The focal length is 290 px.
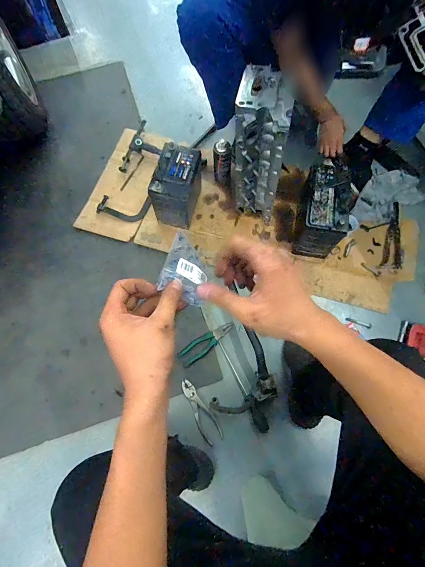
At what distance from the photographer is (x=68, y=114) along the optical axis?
1.311 m

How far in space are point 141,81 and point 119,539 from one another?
1605 millimetres

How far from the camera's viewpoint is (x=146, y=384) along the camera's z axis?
0.298 m

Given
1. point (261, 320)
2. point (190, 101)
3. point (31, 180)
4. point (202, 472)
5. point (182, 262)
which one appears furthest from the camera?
point (190, 101)

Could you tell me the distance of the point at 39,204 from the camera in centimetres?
108.1

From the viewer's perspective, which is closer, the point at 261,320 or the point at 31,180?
the point at 261,320

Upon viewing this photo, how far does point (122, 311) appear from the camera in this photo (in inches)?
12.86

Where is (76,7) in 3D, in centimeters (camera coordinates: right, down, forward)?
(-73.7, -148.9, 156.0)

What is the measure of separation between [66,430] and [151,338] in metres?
0.788

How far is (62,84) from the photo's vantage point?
4.490 feet

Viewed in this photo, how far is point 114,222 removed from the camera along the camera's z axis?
1083 millimetres

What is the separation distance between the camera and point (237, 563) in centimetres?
44.4

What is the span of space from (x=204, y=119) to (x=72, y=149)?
57.5 cm

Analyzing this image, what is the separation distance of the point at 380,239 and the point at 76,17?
190.4 cm

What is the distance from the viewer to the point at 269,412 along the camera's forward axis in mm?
871

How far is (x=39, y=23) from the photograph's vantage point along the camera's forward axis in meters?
1.461

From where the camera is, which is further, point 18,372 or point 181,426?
point 18,372

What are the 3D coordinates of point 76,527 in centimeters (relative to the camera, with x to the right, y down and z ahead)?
(-18.0, 32.1, 38.1)

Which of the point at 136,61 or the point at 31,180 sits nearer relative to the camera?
the point at 31,180

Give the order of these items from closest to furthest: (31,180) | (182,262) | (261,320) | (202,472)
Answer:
1. (261,320)
2. (182,262)
3. (202,472)
4. (31,180)

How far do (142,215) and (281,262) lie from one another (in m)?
0.878

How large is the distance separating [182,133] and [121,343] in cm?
121.6

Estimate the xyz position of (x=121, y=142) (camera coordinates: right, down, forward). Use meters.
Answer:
(-0.375, -0.578, 1.183)
